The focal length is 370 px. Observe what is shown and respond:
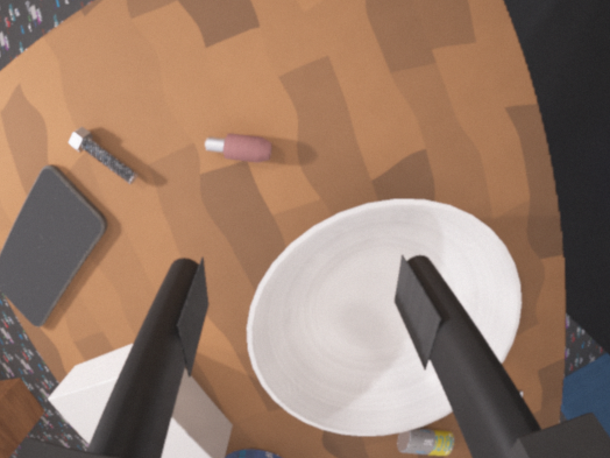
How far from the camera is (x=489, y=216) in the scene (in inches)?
10.14

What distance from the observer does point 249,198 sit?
255mm

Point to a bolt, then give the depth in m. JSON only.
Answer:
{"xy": [101, 154], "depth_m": 0.234}

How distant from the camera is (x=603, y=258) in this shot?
57.5cm

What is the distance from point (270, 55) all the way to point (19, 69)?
211 mm

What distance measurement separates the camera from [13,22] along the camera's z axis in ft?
2.519

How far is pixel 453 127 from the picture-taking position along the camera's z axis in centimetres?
23.8

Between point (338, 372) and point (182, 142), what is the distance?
0.690 feet

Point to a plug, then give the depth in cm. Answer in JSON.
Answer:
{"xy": [240, 147], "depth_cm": 22.8}

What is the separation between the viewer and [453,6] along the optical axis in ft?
0.696

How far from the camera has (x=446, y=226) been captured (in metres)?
0.232

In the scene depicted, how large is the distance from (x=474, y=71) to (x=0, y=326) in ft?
5.458

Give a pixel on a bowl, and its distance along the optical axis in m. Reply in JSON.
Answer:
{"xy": [352, 319], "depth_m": 0.279}

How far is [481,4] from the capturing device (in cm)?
21.0

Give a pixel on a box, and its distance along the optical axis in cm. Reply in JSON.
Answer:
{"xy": [188, 429], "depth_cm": 26.1}

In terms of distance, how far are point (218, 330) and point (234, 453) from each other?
150 millimetres

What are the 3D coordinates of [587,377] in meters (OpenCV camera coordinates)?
(1.079, 0.571, 1.072)

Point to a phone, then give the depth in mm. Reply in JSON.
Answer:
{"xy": [47, 245], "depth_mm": 260}

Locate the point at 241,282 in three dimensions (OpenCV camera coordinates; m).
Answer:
(-0.047, 0.040, 0.275)

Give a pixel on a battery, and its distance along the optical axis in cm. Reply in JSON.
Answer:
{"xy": [426, 442], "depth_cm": 30.2}
